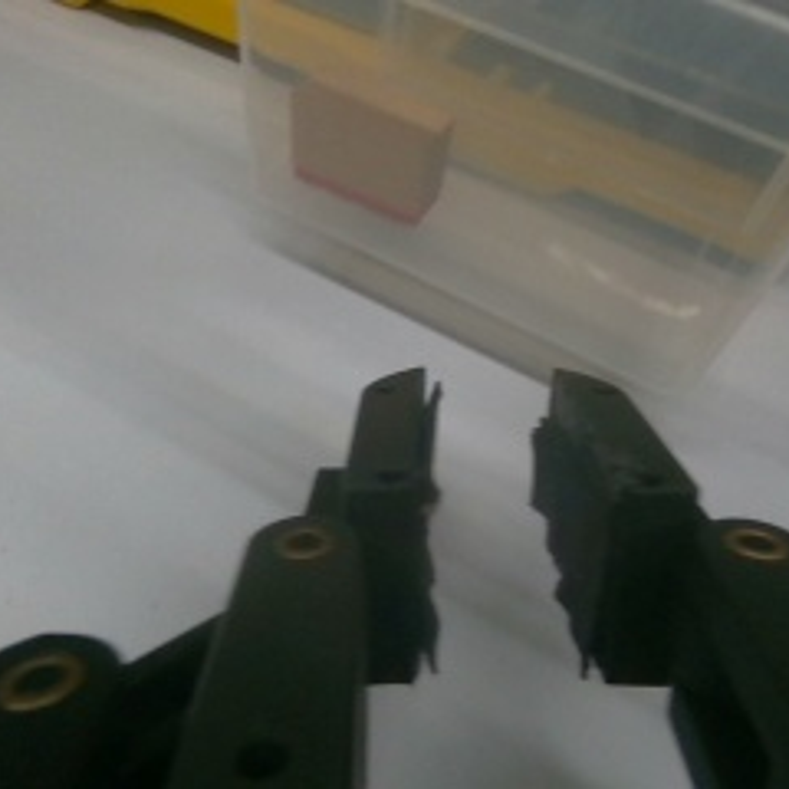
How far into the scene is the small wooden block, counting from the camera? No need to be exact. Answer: 6 in
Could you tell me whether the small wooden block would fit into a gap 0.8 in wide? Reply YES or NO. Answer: NO
